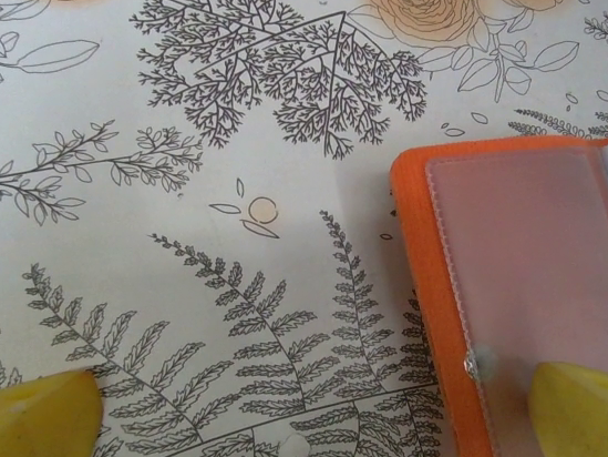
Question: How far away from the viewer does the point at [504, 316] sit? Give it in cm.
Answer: 10.0

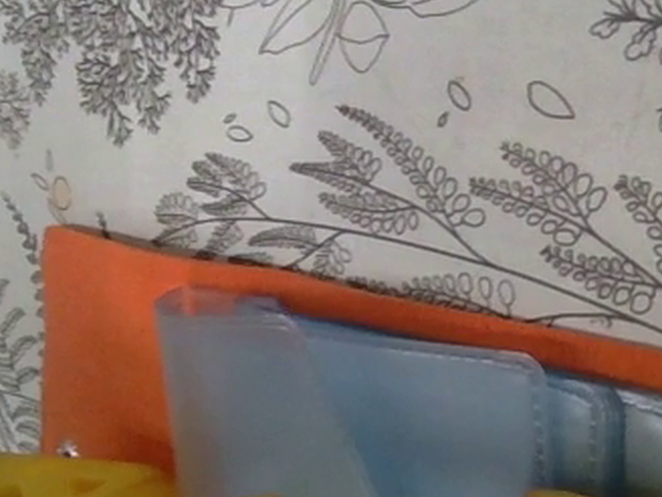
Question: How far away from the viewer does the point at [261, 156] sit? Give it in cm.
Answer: 13.0

